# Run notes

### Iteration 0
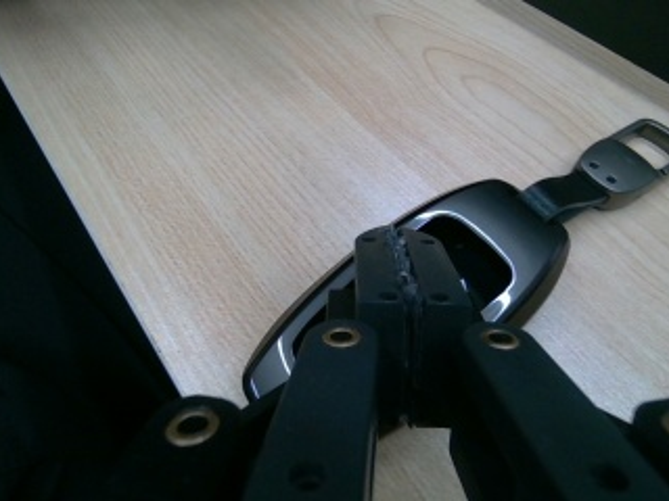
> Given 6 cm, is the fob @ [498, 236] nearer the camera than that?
no
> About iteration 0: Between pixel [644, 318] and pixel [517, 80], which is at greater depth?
It's pixel [517, 80].
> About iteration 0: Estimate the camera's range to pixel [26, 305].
Pixel [26, 305] sits about 18.7 cm away.

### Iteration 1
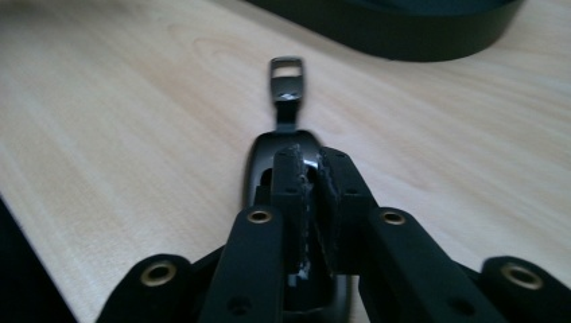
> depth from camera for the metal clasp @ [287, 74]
Somewhere near 17.7 cm.
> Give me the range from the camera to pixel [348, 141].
That's 14.7 cm.
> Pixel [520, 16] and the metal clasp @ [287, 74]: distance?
17.2 cm or so.
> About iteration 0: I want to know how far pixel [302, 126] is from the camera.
Its depth is about 15.8 cm.
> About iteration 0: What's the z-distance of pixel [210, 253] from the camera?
I'd say 13.3 cm.
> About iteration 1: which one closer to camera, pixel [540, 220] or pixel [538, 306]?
It looks like pixel [538, 306] is nearer.
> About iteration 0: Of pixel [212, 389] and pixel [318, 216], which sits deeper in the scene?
Pixel [318, 216] is deeper.
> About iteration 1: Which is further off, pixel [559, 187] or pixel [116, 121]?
I think pixel [116, 121].
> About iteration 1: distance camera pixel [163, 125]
Looks like 15.9 cm.
